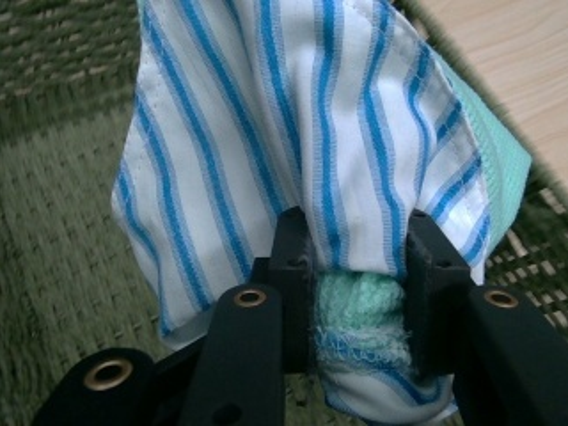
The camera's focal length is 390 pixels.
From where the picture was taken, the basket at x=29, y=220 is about 26.0 cm away.
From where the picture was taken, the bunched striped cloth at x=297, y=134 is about 9.4 cm away.
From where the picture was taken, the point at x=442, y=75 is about 9.4 cm away.
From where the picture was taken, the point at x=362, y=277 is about 8.7 cm away.
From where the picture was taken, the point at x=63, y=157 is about 27.6 cm away.
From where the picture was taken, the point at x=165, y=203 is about 11.0 cm away.
